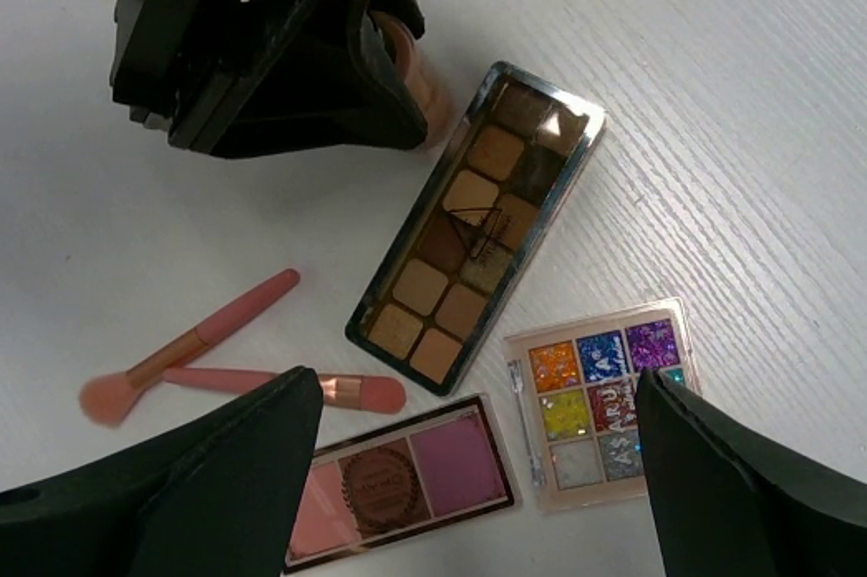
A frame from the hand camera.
Starting at the pink palette at (425,473) and applying the offset to the multicolour palette at (576,370) twice, on which side of the multicolour palette at (576,370) do you land, left or right?
=> right
If the robot exchanged the positions of the pink palette at (425,473) and the multicolour palette at (576,370), would the multicolour palette at (576,370) appear on the left or right of the pink palette at (425,473)?
=> left
